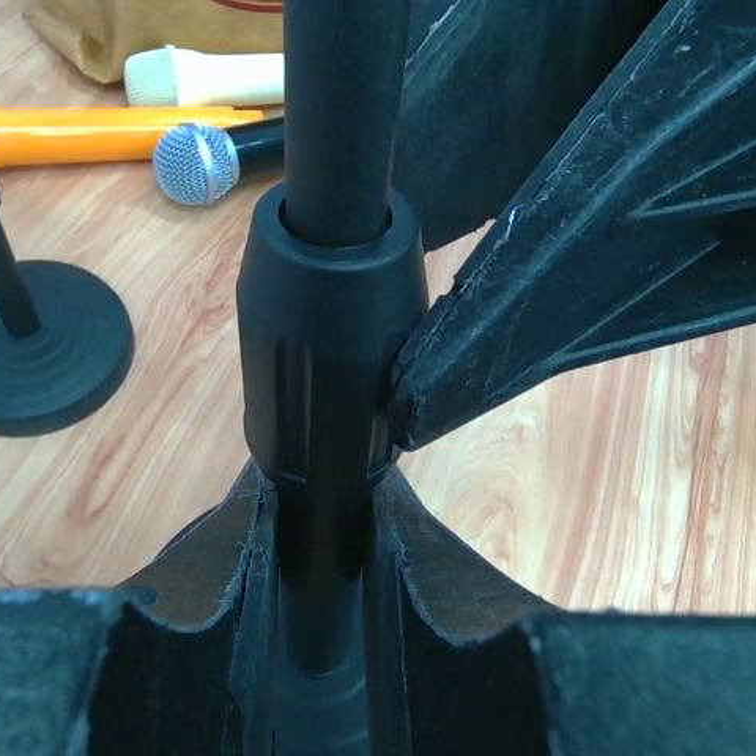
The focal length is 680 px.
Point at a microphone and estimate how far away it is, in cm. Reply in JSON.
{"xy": [205, 156], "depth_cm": 41.1}
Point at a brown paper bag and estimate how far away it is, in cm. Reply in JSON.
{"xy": [248, 30], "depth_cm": 48.0}
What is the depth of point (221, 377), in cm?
38.3
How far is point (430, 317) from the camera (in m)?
0.080
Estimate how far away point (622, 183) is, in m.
0.074
